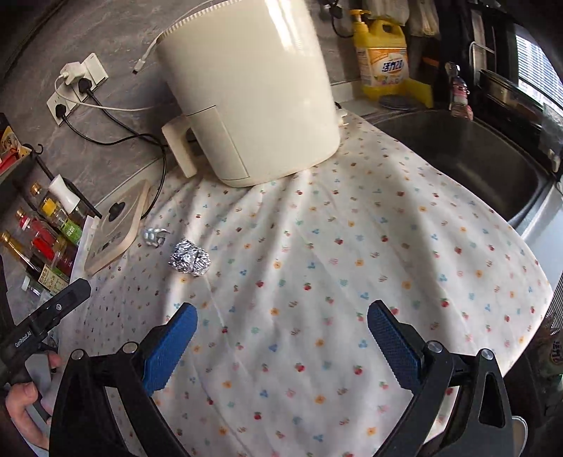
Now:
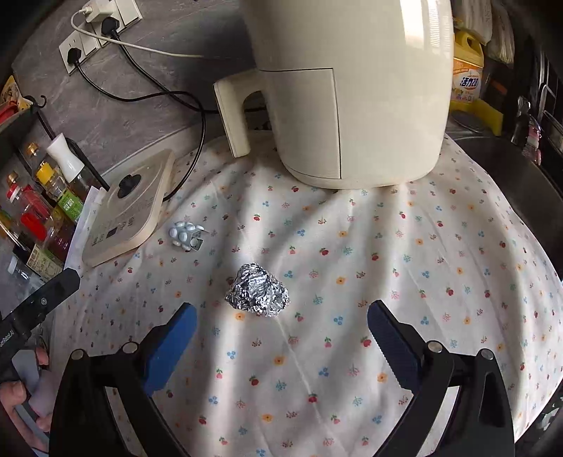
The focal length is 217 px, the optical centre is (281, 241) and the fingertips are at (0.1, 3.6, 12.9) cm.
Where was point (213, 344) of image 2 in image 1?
[165, 299]
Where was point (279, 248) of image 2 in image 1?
[211, 232]
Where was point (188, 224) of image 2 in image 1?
[156, 228]
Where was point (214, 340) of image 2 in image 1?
[166, 297]
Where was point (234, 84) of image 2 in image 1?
[174, 126]
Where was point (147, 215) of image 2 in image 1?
[129, 227]
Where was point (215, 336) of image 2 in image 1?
[167, 294]
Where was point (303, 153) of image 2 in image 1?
[220, 166]
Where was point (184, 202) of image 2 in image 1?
[155, 216]
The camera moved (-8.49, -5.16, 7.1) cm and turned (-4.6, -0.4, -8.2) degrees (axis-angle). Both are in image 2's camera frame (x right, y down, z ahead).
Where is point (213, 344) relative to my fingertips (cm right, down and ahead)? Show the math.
In image 1: (165, 299)
Lens distortion: large, but it mostly cancels out here
Without the rotation = (165, 299) rotated by (4.6, 0.4, 8.2) degrees = (163, 264)
Shift in y = 264 - 344 = -80 px
Pixels from centre = 264 - 241 = 23 px
Depth = (focal length × move down - pixels from centre × move ahead) / shift = (217 × (-5.16) - 23 × 7.1) / (-80) = (-1119.72 - 163.3) / (-80) = -1283.02 / (-80) = 16.0 cm
Right of the camera ≈ -5.7 cm
Down from the camera ≈ 8.6 cm
Offset = (right, down, depth) - fingertips = (-5.7, 8.6, 16.0) - (0.1, 3.6, 12.9) = (-5.8, 5.0, 3.1) cm
Between the fingers? no
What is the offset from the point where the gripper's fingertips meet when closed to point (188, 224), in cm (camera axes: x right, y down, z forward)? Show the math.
In image 1: (156, 228)
Lens distortion: too large to triangulate
Depth by eye ≈ 22.7 cm
Right of the camera ≈ -10.4 cm
Down from the camera ≈ -1.9 cm
Offset = (right, down, depth) - fingertips = (-10.4, -1.9, 22.7) - (0.1, 3.6, 12.9) = (-10.5, -5.5, 9.8) cm
Between the fingers? no
